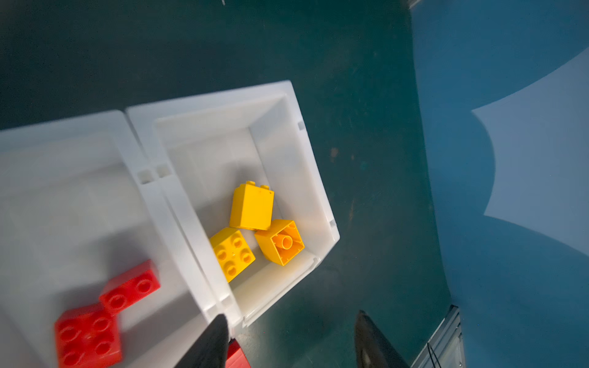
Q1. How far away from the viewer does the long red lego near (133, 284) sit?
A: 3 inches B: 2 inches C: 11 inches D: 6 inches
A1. D

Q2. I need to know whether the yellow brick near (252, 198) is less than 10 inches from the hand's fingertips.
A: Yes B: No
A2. A

